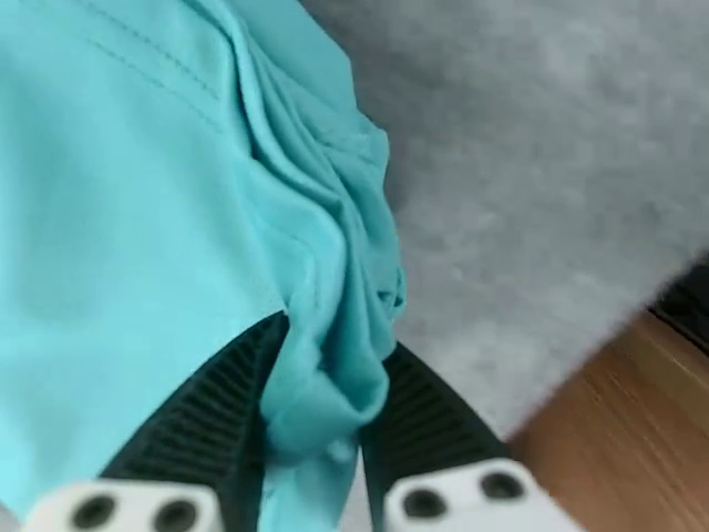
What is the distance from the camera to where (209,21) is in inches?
4.10

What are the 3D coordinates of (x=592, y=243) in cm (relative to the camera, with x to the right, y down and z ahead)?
(6.6, -0.4, 13.8)

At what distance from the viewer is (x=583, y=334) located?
149 millimetres

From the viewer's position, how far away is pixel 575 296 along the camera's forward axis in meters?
0.144

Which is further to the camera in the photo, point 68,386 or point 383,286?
point 68,386

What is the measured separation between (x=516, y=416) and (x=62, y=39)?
0.531 ft

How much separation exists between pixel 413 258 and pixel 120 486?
0.092 meters

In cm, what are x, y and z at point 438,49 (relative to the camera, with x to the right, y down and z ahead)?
(2.2, -5.0, 12.1)

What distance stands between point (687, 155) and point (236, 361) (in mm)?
120

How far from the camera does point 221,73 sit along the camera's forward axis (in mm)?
105

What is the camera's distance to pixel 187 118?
113 mm

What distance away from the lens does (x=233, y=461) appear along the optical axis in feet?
0.272

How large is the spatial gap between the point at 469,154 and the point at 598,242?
4.4cm

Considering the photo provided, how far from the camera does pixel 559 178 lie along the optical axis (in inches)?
5.17

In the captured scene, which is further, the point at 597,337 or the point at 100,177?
the point at 597,337

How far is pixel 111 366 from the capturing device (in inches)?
5.54

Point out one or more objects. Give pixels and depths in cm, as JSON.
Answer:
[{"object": "teal shirt", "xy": [134, 200], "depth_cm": 12.3}]
